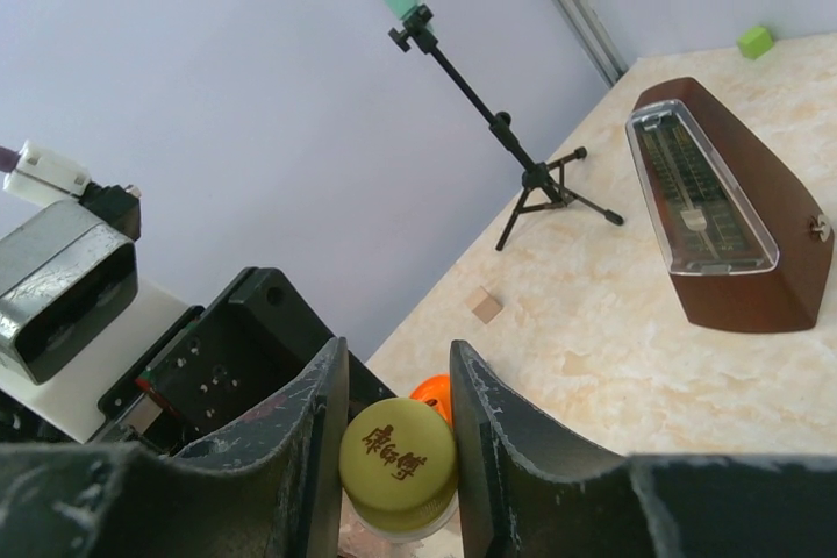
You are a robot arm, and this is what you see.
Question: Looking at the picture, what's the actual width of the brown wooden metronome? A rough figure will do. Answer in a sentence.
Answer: The span of the brown wooden metronome from edge to edge is 110 mm.

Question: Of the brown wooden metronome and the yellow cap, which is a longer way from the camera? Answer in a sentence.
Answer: Of the brown wooden metronome and the yellow cap, the more distant from the viewpoint is the brown wooden metronome.

